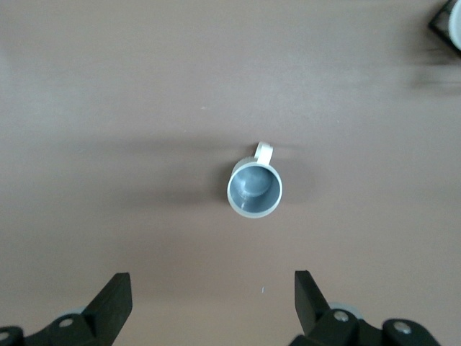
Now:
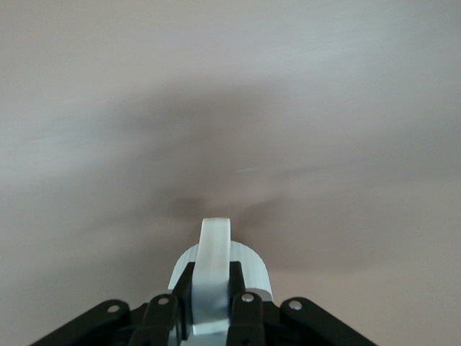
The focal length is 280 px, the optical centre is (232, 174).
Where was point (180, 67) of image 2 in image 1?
[184, 46]
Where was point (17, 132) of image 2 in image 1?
[87, 54]
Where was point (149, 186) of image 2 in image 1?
[150, 103]
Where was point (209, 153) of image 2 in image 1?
[187, 93]
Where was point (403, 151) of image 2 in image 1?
[282, 118]
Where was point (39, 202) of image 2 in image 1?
[83, 97]
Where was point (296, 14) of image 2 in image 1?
[244, 38]
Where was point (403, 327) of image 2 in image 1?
[267, 223]
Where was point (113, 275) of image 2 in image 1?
[111, 153]
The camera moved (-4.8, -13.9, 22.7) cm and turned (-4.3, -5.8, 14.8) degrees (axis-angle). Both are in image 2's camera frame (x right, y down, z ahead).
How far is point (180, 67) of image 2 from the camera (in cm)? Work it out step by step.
Same point in image 1: (184, 46)
Lens distortion: small
Corrected for the turn = (184, 46) rotated by (4.3, 5.8, -14.8) degrees = (177, 36)
Disparity in y = 36 - 67 = -31 px
Pixels from centre = 36 - 174 = -138 px
Depth = (focal length * move down - pixels from centre * move ahead) / disparity = (280 * (-13.9) - (-138) * 22.7) / (-31) = (-3892 - (-3132.6)) / (-31) = -759.4 / (-31) = 24.5 cm
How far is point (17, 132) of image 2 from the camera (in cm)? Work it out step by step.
Same point in image 1: (87, 54)
Lens distortion: small
Corrected for the turn = (87, 54) rotated by (4.3, 5.8, -14.8) degrees = (90, 73)
Disparity in x = 90 - 17 = 73 px
Pixels from centre = 90 - 232 = -142 px
Depth = (focal length * move right - pixels from centre * move ahead) / disparity = (280 * (-4.8) - (-142) * 22.7) / 73 = (-1344 - (-3223.4)) / 73 = 1879.4 / 73 = 25.7 cm
